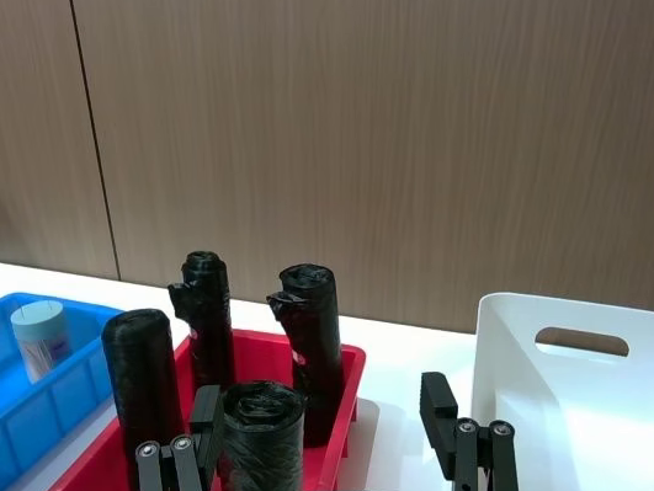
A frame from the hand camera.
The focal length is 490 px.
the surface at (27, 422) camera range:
39.4 centimetres
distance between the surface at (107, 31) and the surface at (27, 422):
47.2 centimetres
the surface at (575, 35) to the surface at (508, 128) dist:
10.5 centimetres
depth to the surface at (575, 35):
47.4 centimetres
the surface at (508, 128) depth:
52.1 centimetres
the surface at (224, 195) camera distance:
64.4 centimetres
